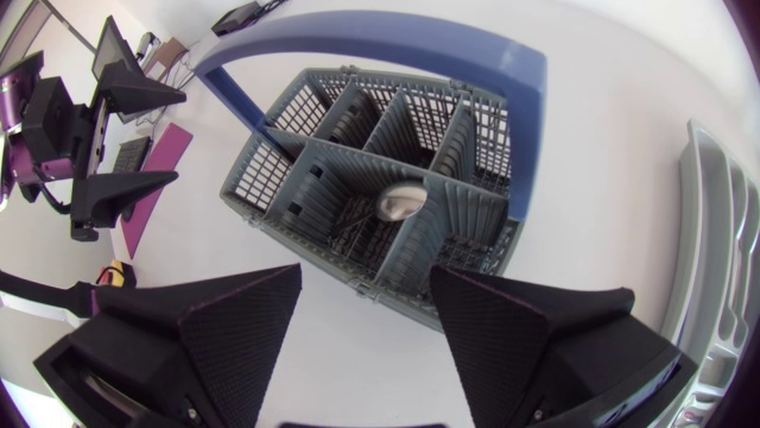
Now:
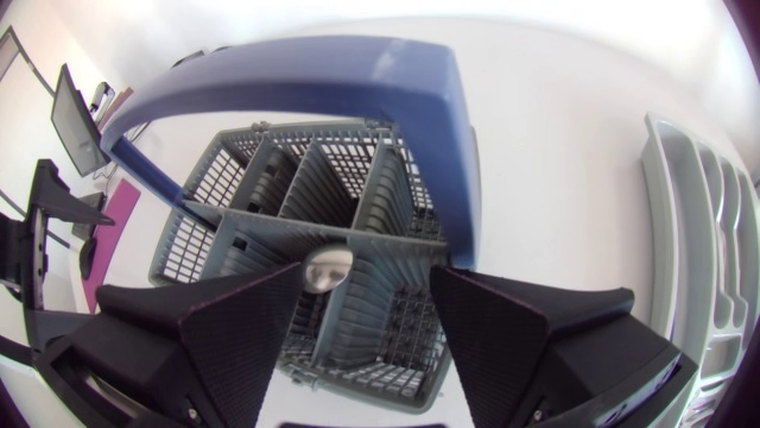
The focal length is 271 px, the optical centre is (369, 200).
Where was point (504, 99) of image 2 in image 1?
[564, 79]
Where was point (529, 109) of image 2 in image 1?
[586, 93]
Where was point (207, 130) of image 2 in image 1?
[268, 77]
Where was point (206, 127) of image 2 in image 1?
[266, 74]
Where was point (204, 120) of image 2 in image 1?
[264, 68]
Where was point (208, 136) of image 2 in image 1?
[269, 82]
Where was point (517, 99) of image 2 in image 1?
[576, 81]
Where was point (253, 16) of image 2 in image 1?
out of view
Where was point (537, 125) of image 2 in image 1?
[592, 109]
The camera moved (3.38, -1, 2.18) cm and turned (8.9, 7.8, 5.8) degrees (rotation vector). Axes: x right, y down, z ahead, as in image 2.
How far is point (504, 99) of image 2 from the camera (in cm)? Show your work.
In image 1: (564, 79)
Lens distortion: too large to triangulate
Depth by eye: about 30.0 cm
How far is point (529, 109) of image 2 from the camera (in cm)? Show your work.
In image 1: (586, 93)
Lens distortion: too large to triangulate
Depth by eye: about 28.2 cm
